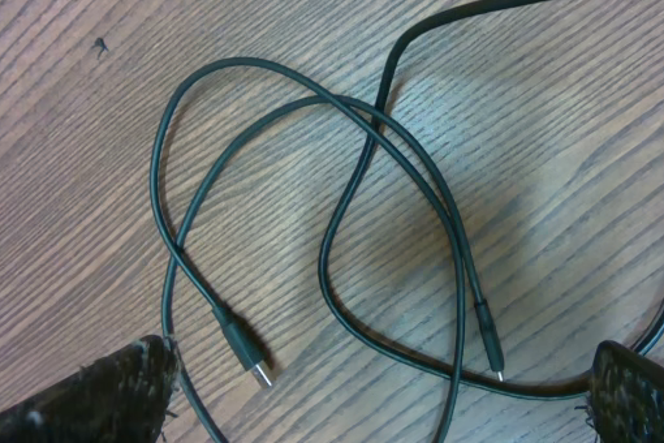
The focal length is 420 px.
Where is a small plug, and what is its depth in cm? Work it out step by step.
Position in the image: (237, 332)
Endpoints: (221, 307), (269, 386)
Span in pixels = √((269 − 221)² + (386 − 307)²) = 92 px
Physical span ≈ 4.9 cm
Distance from the camera = focal length × physical span ÷ span in pixels = 420 × 4.9 ÷ 92 = 22.4 cm
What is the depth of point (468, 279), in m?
0.209
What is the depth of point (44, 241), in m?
0.235
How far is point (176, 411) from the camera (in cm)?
23.1
